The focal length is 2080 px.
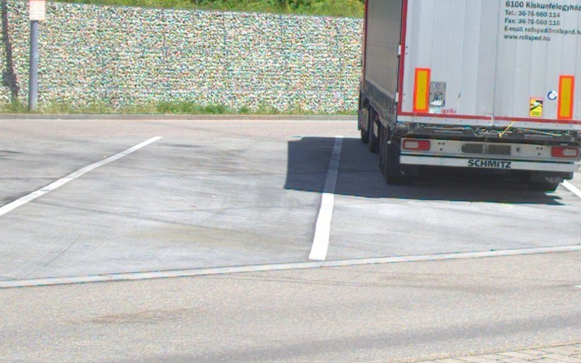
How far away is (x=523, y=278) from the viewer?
56.6ft

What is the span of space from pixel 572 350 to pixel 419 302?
4.09 meters

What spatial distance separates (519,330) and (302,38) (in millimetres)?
41878

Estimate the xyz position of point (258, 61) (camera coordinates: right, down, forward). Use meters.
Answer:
(-0.81, -3.07, 53.49)

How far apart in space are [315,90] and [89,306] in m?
40.2

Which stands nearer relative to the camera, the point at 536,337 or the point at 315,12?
the point at 536,337

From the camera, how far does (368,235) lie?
21659mm

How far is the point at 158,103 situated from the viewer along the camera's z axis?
1992 inches

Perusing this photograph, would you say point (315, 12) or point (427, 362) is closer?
point (427, 362)

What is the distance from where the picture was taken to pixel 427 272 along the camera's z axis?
1784 cm

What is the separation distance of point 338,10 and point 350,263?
38.8m

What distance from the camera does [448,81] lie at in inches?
1044

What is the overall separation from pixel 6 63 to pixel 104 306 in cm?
3414

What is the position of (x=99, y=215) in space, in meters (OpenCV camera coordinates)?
(-2.06, 0.36, 22.49)

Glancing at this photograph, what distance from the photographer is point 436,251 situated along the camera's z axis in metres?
20.3

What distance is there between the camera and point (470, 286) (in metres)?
16.6

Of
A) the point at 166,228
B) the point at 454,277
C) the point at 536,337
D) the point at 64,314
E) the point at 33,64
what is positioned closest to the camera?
the point at 536,337

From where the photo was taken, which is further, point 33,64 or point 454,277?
point 33,64

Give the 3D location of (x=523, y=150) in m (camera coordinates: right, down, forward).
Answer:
(3.01, -0.40, 26.83)

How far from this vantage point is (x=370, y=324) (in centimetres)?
1355

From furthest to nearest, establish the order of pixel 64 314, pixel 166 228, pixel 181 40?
pixel 181 40 → pixel 166 228 → pixel 64 314

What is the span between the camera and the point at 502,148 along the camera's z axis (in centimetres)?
2677

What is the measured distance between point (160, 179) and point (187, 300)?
13.3 meters
